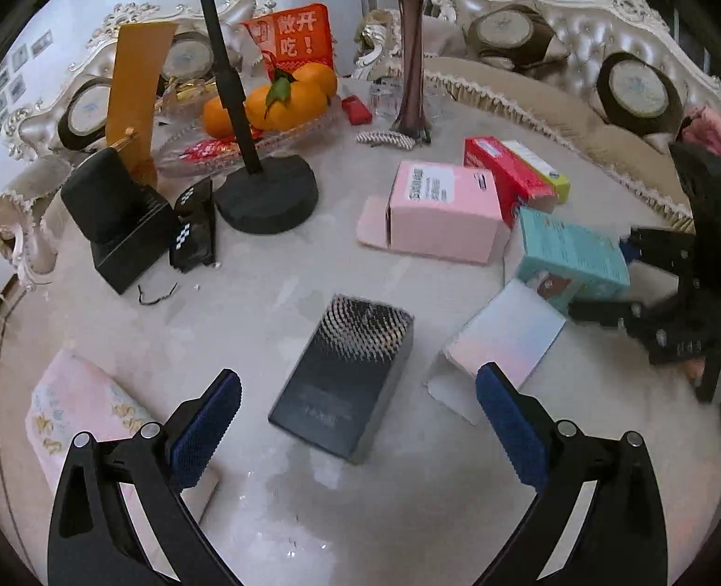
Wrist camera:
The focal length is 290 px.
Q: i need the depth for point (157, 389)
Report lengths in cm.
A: About 15.5 centimeters from the camera.
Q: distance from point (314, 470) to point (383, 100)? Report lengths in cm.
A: Somewhere around 45.6 centimeters.
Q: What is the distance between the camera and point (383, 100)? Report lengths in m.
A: 0.364 meters or so.
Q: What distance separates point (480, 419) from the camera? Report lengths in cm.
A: Around 13.7 centimeters.
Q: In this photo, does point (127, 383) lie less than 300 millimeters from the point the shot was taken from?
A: yes
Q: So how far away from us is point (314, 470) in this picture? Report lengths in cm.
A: Looks like 12.8 centimeters.
